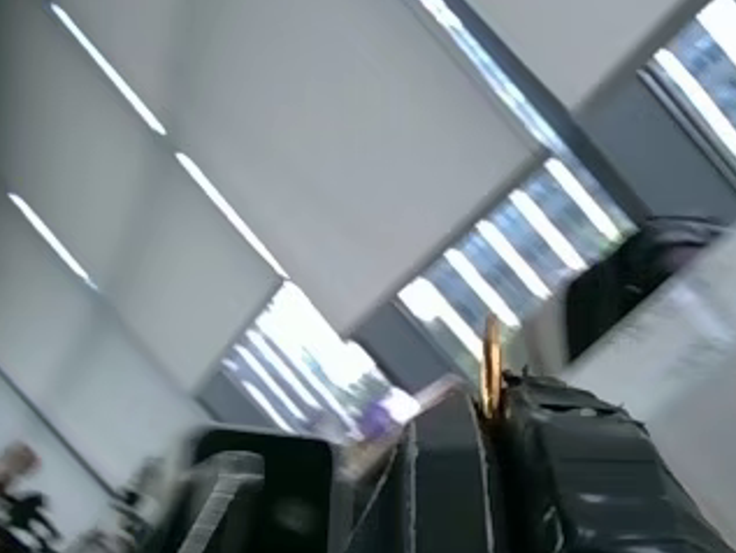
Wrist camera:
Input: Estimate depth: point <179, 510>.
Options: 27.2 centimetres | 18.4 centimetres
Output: 18.4 centimetres
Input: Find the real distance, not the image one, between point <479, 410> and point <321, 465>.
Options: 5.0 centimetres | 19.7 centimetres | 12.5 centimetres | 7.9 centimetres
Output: 12.5 centimetres
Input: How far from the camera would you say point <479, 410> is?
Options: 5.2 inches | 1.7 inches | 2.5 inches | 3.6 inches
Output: 3.6 inches
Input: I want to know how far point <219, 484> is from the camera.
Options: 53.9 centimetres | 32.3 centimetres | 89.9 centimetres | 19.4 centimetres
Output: 19.4 centimetres
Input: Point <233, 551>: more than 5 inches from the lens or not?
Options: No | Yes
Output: Yes
